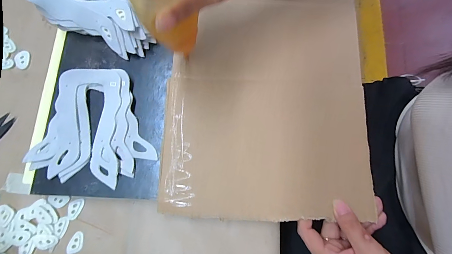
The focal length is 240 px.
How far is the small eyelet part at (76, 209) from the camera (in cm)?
28.6
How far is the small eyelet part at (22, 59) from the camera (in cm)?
32.3
